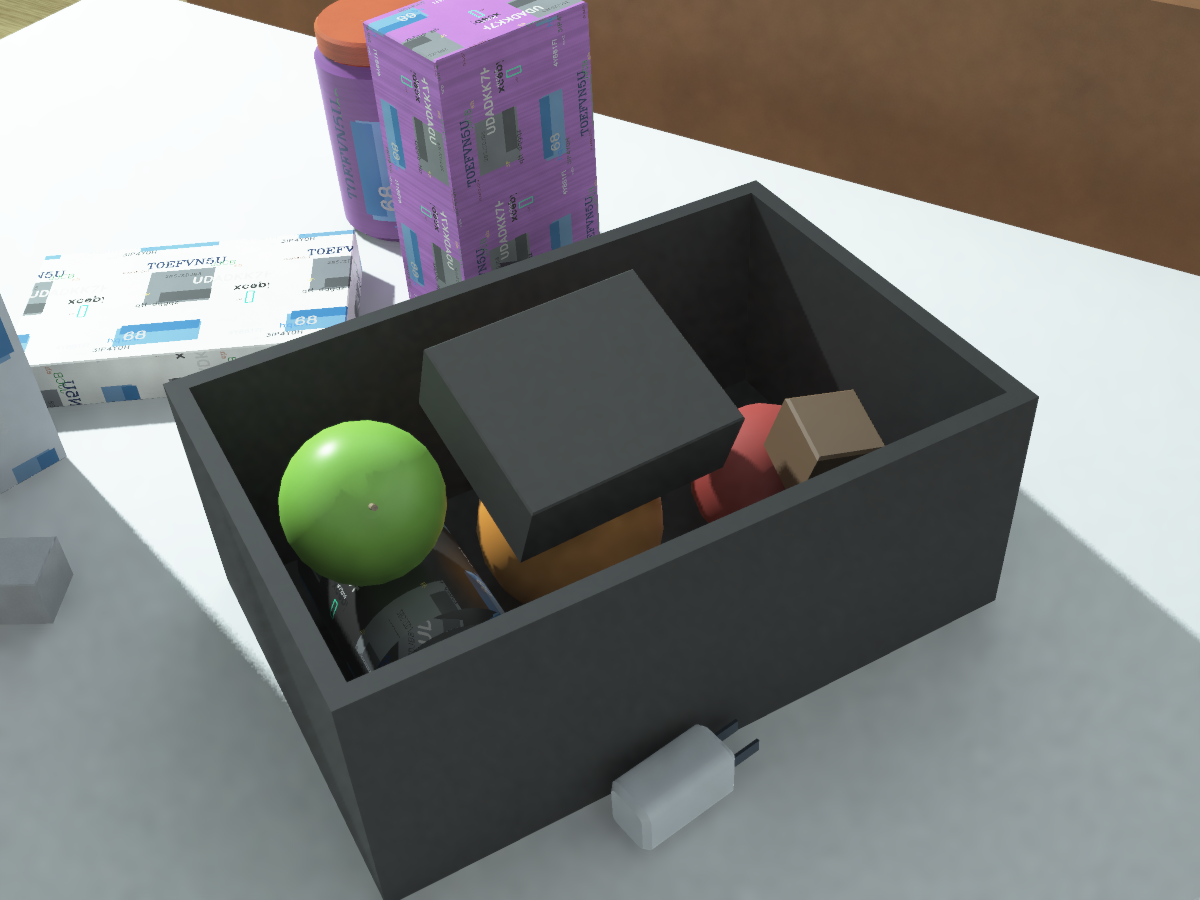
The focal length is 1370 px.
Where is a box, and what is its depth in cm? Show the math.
Position in the image: (485, 132)
Endpoints: (385, 154), (593, 119)
Apparent span = sqrt((593 - 385)^2 + (154 - 119)^2) = 211 px
Actual span ≈ 11.6 cm
Depth = focal length * actual span / apparent span = 1370 * 11.6 / 211 = 75.3 cm
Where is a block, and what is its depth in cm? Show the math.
Position in the image: (819, 435)
Endpoints: (767, 452), (864, 409)
Apparent span = sqrt((864 - 767)^2 + (452 - 409)^2) = 106 px
Actual span ≈ 4.6 cm
Depth = focal length * actual span / apparent span = 1370 * 4.6 / 106 = 59.5 cm
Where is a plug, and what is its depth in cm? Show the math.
Position in the image: (676, 784)
Endpoints: (619, 824), (726, 747)
Apparent span = sqrt((726 - 619)^2 + (824 - 747)^2) = 132 px
Actual span ≈ 5.1 cm
Depth = focal length * actual span / apparent span = 1370 * 5.1 / 132 = 52.9 cm
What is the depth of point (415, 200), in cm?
75.2
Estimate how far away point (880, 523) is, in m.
0.54
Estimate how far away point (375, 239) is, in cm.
87.5
